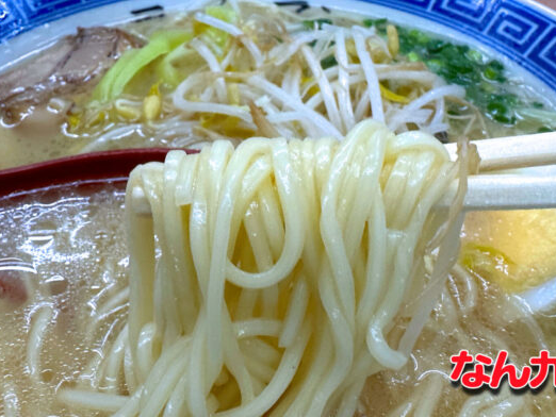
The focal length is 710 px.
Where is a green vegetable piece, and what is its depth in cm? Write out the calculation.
Pixel: (136, 63)
Edges: (94, 96), (185, 31)
Size in pixels = sqrt((185 - 94)^2 + (96 - 31)^2) = 112 px
Real size: about 4.0 cm
Depth = focal length * real size / size in pixels = 710 * 4.0 / 112 = 25.4 cm
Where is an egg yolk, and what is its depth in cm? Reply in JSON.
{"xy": [521, 245], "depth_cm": 20.3}
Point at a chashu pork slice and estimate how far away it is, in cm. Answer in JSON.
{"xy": [58, 73], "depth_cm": 24.9}
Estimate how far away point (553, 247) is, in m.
0.201
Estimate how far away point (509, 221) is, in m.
0.207
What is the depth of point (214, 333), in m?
0.148
